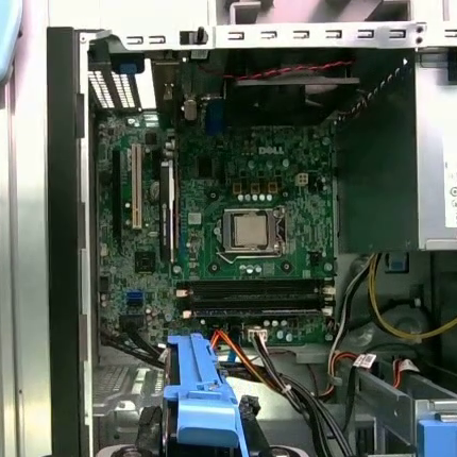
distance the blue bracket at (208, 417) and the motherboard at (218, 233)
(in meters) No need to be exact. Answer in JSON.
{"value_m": 0.32}
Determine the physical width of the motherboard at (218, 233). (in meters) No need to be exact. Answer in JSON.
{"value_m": 0.24}
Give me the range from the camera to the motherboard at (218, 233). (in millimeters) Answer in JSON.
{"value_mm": 432}
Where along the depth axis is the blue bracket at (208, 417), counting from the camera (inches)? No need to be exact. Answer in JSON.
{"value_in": 5}
